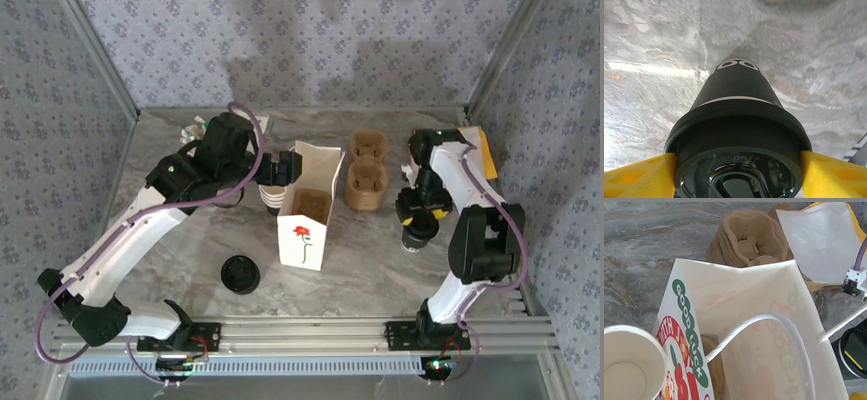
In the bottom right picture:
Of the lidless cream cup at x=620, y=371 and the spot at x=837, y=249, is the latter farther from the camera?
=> yes
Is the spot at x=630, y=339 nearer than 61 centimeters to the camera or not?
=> yes
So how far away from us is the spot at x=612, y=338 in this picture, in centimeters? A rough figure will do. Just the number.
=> 26
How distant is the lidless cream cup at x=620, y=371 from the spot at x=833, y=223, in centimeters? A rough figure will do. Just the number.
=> 58
